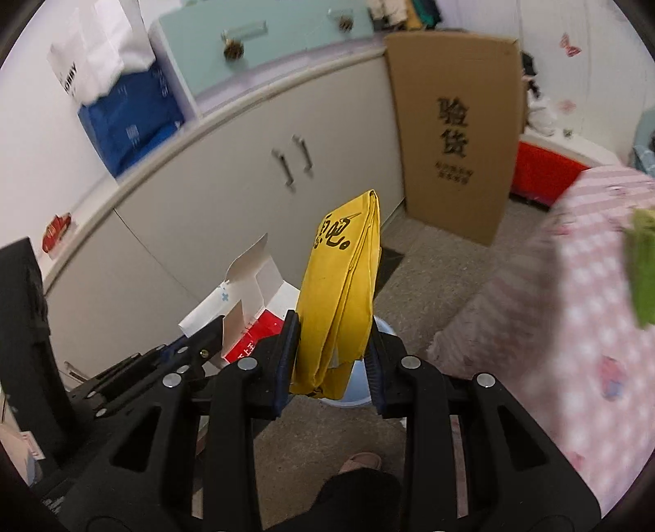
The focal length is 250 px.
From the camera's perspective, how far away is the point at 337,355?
0.091 metres

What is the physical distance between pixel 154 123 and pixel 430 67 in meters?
0.773

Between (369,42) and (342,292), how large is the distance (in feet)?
3.337

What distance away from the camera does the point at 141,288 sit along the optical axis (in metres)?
0.388

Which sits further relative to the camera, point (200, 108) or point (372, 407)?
point (372, 407)

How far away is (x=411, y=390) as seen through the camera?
67mm

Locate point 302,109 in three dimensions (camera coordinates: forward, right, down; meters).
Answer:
(0.532, -0.064, -0.338)

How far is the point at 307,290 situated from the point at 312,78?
594mm

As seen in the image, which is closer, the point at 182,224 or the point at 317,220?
the point at 182,224

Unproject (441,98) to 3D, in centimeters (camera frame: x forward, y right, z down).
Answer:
(63.6, 35.4, -48.9)

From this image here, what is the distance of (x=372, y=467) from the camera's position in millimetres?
508

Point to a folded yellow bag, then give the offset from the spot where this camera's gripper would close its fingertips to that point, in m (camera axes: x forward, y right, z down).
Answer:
[339, 294], offset (-0.039, 0.003, -0.021)

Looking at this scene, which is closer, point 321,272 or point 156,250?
point 321,272

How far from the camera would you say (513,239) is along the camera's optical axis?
90.8cm

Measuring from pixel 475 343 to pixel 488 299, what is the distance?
0.079 metres

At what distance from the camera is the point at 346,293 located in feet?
0.296

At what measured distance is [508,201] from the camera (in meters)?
1.047

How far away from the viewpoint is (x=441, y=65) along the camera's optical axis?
0.545 meters
